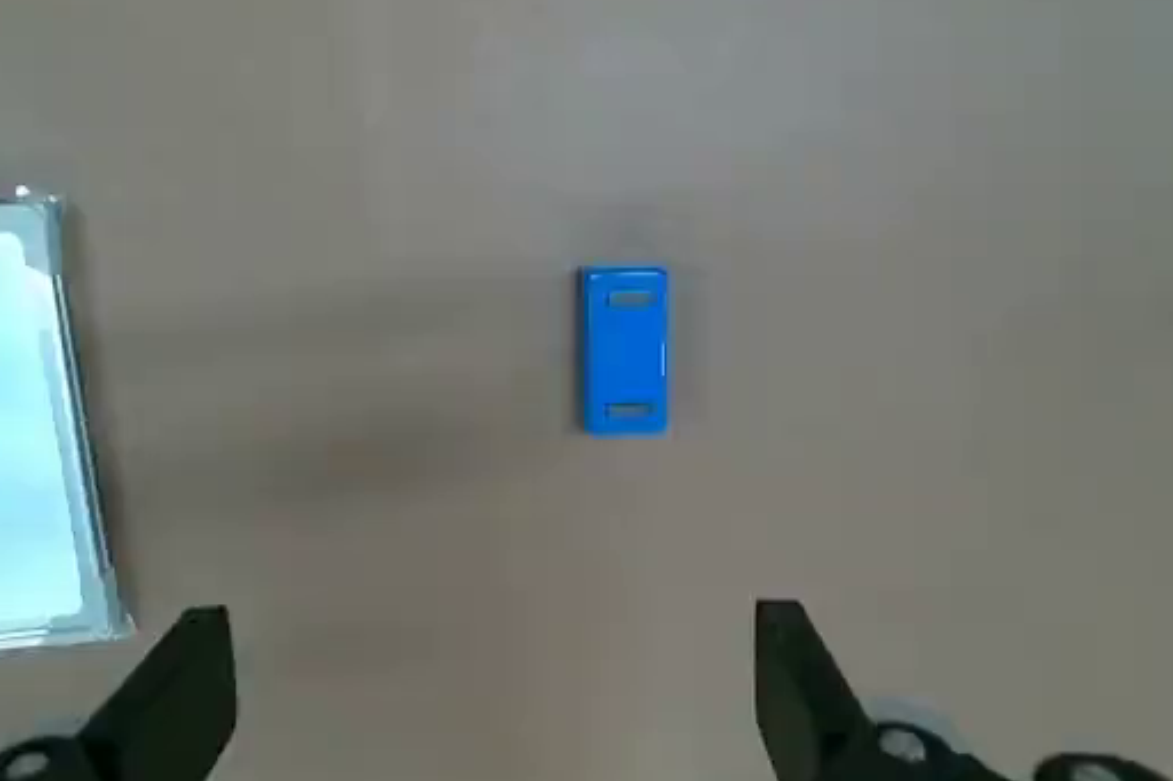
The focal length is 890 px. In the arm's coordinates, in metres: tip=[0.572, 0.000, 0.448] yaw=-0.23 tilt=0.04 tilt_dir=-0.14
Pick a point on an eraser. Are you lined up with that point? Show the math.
Eraser: pixel (622, 349)
Going straight down, the gripper lands at: (514, 305)
Error right in the picture ≈ 0.069 m
Error up in the picture ≈ -0.025 m
Picture right, in the arm's axes = (cos(yaw), sin(yaw)) = (cos(-0.23), sin(-0.23)) = (0.974, -0.228)
Picture up, in the arm's axes = (-sin(yaw), cos(yaw)) = (0.228, 0.974)
Move = error right × picture right + error up × picture up = 0.069 × (0.974, -0.228) + (-0.025) × (0.228, 0.974) = (0.062, -0.040) m
New position = tip + move = (0.572, 0.000) + (0.062, -0.040) = (0.634, -0.040) m
Distance to move = √(0.062² + (-0.040)²) = 0.074 m
Lined up (within 0.02 m)? 0.074 ≥ 0.02, so no
